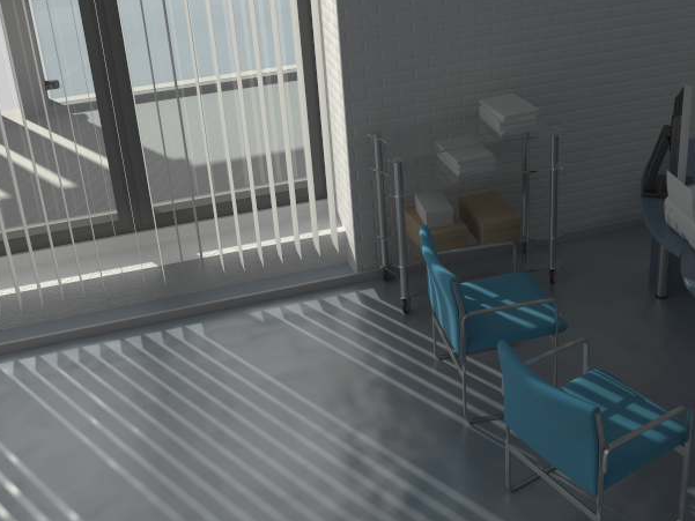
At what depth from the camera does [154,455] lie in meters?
4.32

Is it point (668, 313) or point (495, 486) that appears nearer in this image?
point (495, 486)

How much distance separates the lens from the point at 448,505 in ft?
12.9

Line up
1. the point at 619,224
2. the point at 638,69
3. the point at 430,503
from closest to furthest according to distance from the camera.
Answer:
the point at 430,503
the point at 638,69
the point at 619,224

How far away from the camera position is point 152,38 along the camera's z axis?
5.20 meters

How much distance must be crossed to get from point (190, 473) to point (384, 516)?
0.83 m

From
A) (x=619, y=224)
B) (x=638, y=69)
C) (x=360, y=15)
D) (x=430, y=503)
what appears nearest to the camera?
(x=430, y=503)

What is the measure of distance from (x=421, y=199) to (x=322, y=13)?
1064 millimetres

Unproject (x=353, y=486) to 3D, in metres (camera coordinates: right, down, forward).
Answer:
(0.02, 0.88, 4.05)

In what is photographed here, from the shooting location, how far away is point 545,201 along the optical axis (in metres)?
5.57

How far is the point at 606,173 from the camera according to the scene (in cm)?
560

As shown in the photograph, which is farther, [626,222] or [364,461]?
[626,222]

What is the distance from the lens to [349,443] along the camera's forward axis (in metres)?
4.29

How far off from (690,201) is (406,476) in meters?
1.53

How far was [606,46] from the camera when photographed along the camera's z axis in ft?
17.2

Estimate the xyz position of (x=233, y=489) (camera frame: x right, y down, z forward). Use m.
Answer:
(-0.45, 0.89, 4.10)

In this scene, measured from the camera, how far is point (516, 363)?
11.5 feet

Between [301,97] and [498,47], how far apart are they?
40.4 inches

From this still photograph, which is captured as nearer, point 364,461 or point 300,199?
point 364,461

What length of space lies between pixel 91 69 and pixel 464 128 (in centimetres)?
187

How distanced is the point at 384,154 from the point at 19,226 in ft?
6.45

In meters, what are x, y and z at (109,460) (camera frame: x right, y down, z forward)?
(-0.97, 0.82, 4.31)

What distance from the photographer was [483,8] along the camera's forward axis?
195 inches
